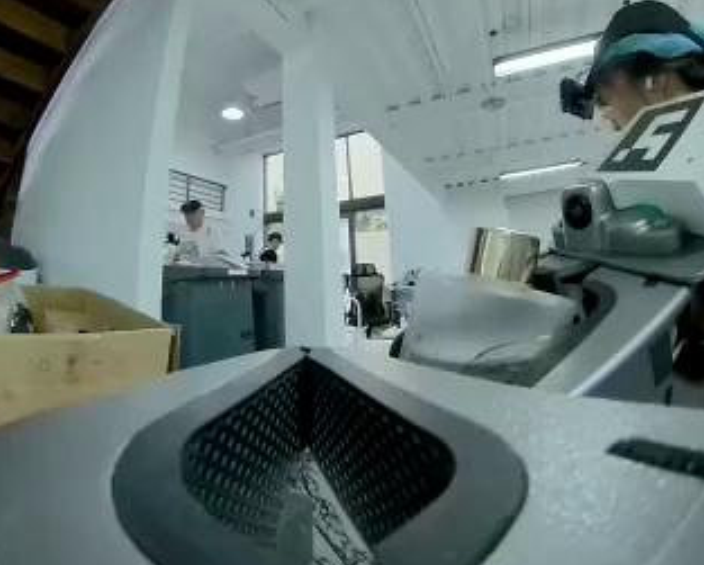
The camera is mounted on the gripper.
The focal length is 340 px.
The spot at pixel (311,194) is it farther from camera than the spot at pixel (439,158)? True or false?
Answer: False
How much distance separates the camera from the spot at pixel (154,3)? [m]
Answer: 1.08 m
What's the camera depth reading for the spot at pixel (77,88)? [m]
Answer: 1.38 m
how far away is the spot at pixel (554,75) from the camera in this shot
[m]
Answer: 2.55 m
The spot at pixel (154,289) or the spot at pixel (369,129), farther from camera?
Answer: The spot at pixel (369,129)
Work out how far the spot at pixel (439,158) is from the spot at pixel (77,88). [m]
Answer: 4.38 m
Report the point-to-point distance between the spot at pixel (554,75) and the spot at pixel (154,289). [m]
Answer: 3.53 m
